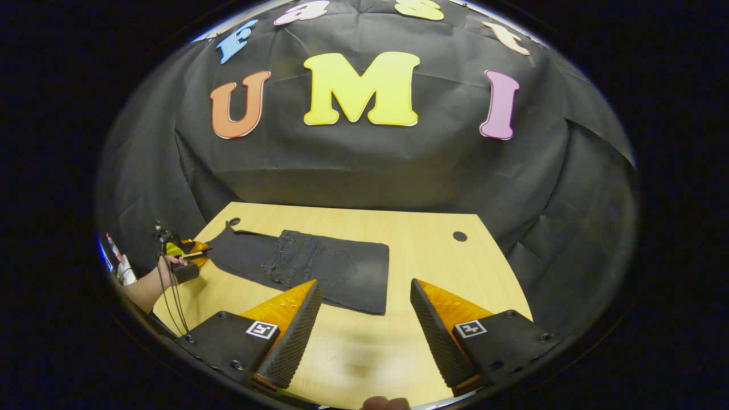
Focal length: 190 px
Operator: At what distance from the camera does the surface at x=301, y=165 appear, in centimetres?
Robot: 57.8
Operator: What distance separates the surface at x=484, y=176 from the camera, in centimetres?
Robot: 58.6
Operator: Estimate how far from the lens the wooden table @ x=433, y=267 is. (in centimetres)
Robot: 45.8
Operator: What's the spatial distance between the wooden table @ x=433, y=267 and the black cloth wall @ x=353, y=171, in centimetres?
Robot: 41.6
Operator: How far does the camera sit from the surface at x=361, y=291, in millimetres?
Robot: 382
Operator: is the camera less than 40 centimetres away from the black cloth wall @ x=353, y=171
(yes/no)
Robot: No
